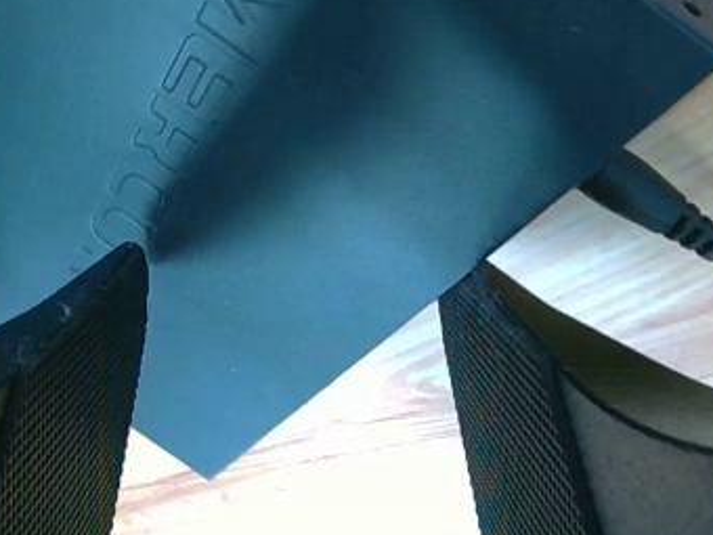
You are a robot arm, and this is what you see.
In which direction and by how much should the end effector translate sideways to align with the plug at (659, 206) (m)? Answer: right: 0.055
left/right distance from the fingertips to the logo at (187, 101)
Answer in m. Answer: left: 0.016
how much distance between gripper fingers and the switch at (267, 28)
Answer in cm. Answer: 5.4
